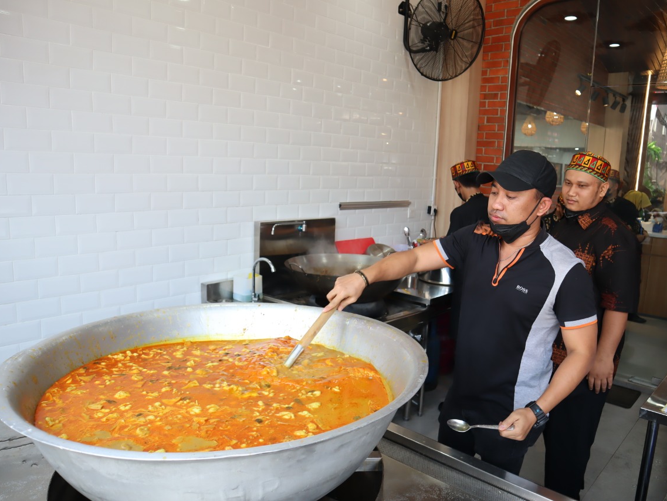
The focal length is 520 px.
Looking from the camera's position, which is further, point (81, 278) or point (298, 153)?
point (298, 153)

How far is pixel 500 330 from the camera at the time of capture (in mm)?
1983

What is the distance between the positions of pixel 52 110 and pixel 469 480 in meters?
2.59

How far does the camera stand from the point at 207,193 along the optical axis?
11.4ft

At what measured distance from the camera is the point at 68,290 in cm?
290

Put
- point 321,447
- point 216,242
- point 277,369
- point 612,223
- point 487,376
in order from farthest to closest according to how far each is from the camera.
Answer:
point 216,242 → point 612,223 → point 487,376 → point 277,369 → point 321,447

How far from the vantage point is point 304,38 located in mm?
3929

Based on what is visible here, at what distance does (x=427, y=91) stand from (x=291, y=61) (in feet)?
5.87

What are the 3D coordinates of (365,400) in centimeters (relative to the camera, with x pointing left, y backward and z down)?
(-9, -154, 44)

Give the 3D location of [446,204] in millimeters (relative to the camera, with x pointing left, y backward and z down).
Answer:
(-1171, -5415, -481)

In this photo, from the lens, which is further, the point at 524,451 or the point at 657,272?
the point at 657,272

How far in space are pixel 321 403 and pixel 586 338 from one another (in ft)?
3.17

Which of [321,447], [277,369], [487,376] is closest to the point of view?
[321,447]

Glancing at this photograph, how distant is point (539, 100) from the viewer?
17.3ft

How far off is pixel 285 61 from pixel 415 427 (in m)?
2.82

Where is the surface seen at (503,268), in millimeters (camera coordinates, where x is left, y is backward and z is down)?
(-651, -1996, 68)

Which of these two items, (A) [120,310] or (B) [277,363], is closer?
(B) [277,363]

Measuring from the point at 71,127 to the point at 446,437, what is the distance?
242cm

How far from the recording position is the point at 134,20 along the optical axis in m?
2.98

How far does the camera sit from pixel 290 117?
154 inches

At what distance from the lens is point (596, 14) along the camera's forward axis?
4778mm

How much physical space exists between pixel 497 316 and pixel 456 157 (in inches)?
143

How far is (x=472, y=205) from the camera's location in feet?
13.7
